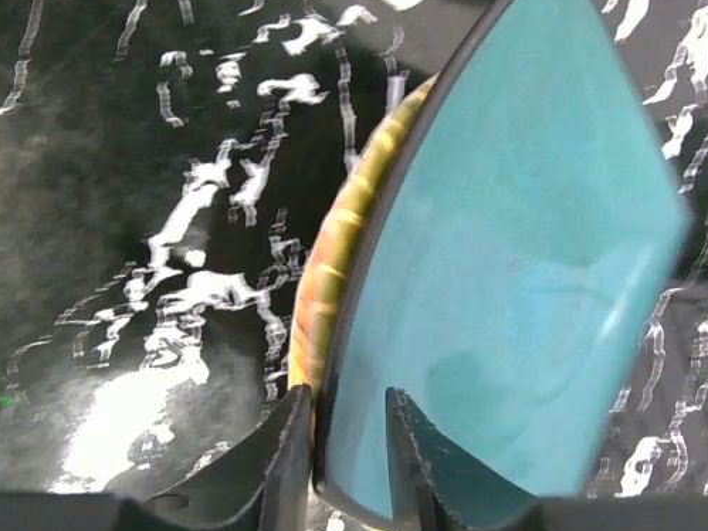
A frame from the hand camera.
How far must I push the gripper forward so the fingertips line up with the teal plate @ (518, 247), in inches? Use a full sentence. Projected onto the approach axis, the distance from the fingertips to the teal plate @ (518, 247) comes to 2.3 inches.
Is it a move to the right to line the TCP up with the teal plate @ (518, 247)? yes
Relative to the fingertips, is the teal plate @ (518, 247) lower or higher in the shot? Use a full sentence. The teal plate @ (518, 247) is higher in the shot.
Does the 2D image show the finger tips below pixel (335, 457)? No.
